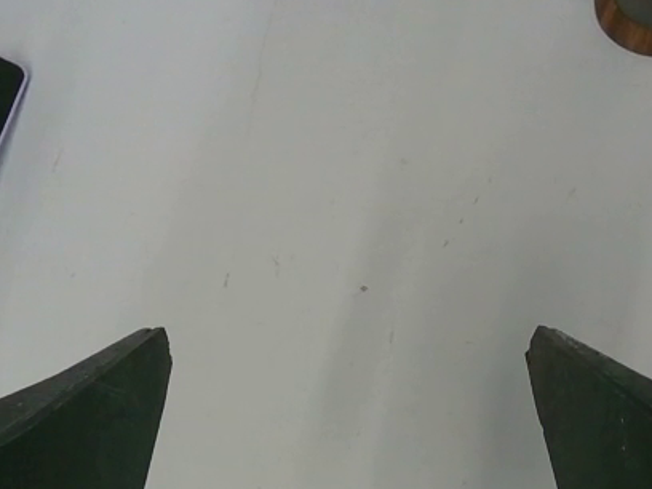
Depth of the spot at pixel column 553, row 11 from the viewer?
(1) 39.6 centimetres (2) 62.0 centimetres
1
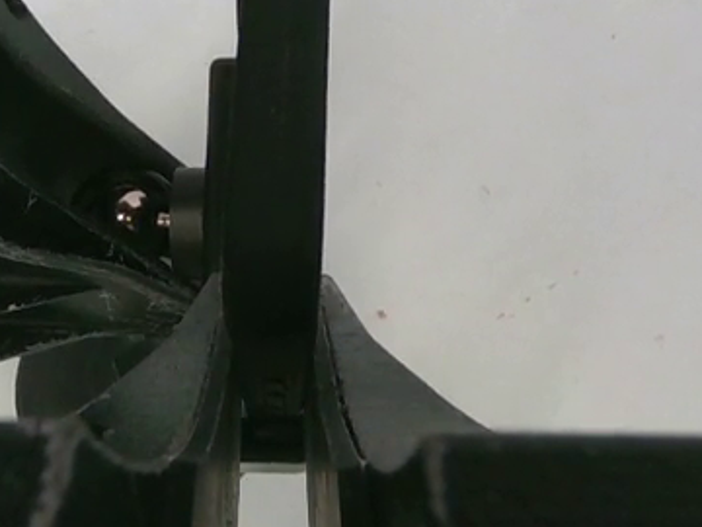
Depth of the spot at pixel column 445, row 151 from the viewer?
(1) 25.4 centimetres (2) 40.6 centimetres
2
